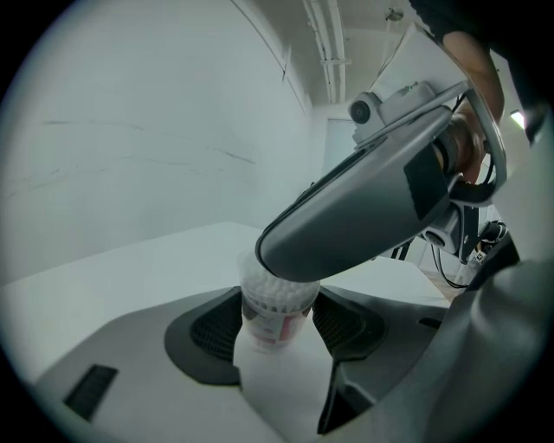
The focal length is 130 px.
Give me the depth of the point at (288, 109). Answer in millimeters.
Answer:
1110 mm
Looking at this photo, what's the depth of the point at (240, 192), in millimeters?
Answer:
783 mm
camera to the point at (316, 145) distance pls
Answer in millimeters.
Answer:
2019 mm
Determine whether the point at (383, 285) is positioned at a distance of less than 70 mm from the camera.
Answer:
No
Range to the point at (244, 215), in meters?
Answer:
0.867 m
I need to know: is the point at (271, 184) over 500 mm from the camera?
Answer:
Yes
